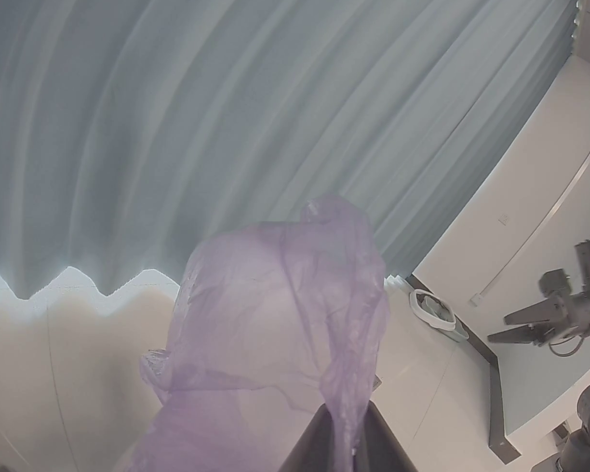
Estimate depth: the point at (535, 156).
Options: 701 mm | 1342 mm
1342 mm
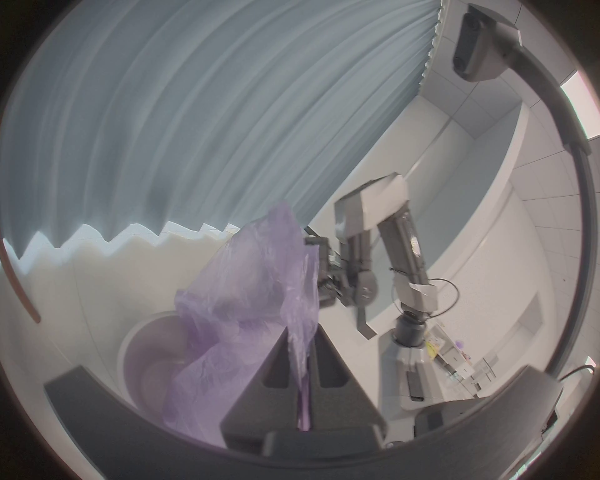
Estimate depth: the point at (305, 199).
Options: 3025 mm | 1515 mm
1515 mm
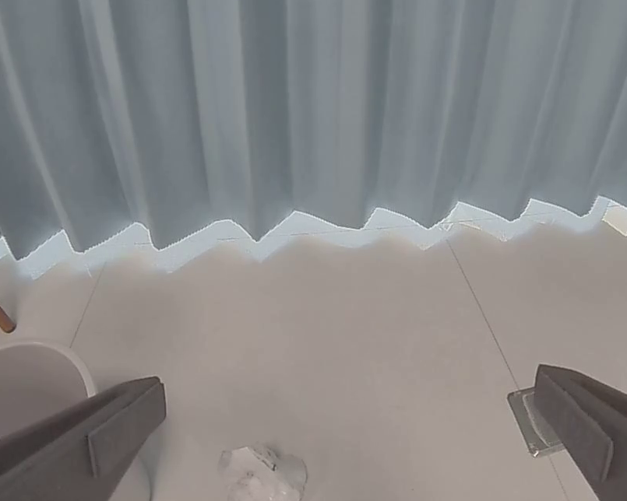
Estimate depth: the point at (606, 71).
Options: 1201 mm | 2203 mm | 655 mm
655 mm
